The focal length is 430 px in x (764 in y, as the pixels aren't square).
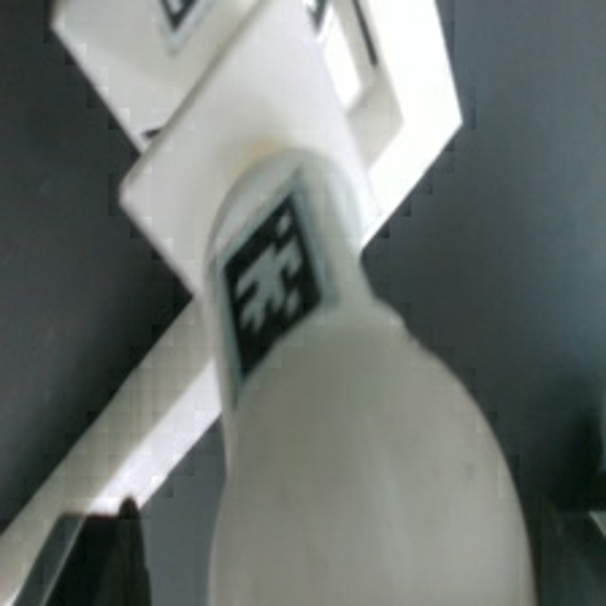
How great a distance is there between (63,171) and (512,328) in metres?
0.280

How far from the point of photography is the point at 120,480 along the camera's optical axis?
0.683ft

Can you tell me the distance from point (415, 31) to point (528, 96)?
0.328ft

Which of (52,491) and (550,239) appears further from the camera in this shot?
(550,239)

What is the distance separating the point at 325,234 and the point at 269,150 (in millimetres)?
34

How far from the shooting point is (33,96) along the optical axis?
0.157 m

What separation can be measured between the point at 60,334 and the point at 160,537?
120mm

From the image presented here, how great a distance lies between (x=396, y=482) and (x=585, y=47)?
0.217 m

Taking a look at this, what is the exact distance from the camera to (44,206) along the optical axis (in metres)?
0.175

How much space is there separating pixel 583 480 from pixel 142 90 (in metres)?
0.487

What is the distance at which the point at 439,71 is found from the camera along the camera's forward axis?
6.47 inches

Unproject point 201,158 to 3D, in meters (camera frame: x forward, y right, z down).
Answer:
(0.118, -0.029, -0.022)

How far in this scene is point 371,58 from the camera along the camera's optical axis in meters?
0.170

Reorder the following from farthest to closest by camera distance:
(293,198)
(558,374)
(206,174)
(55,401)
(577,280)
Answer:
(558,374)
(577,280)
(55,401)
(206,174)
(293,198)

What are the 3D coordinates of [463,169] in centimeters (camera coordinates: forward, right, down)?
(23.0, 8.4, -3.9)

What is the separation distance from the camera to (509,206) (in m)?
0.252

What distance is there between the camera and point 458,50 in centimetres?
19.9

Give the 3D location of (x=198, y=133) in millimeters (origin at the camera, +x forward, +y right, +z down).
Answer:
(115, -29, -25)

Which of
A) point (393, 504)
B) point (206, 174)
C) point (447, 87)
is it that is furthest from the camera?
point (447, 87)

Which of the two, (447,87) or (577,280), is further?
(577,280)

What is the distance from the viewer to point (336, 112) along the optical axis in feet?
0.402

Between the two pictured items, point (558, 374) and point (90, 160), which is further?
point (558, 374)

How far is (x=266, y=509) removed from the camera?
0.072 m
